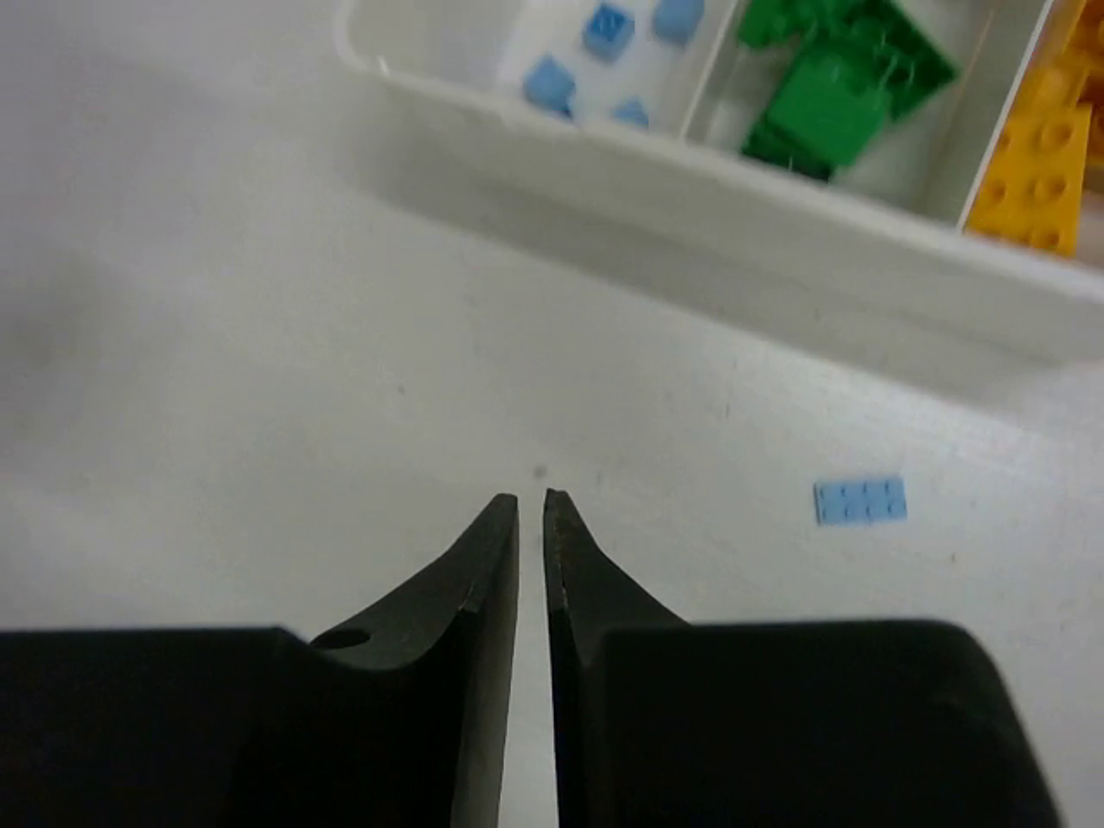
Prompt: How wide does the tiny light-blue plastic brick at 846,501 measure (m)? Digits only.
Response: 0.017

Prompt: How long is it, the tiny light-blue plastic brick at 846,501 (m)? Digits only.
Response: 0.033

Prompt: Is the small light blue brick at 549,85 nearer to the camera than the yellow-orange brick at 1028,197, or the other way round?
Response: yellow-orange brick

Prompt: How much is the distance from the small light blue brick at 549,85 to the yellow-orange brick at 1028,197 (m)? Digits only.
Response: 0.181

